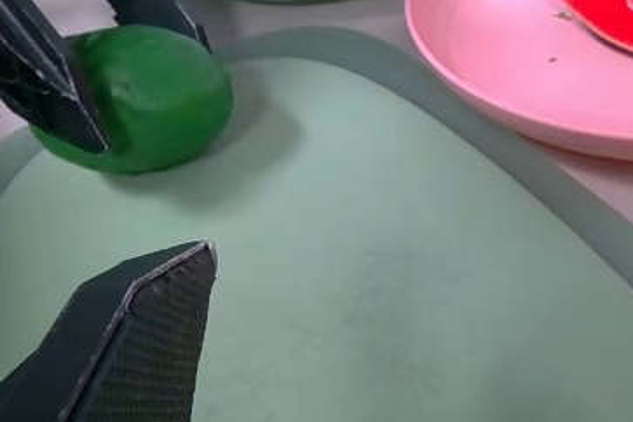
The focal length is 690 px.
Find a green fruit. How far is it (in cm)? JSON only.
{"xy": [159, 86], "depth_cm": 23.2}
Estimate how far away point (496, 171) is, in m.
0.234
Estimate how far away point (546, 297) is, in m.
0.197
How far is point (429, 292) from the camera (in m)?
0.205
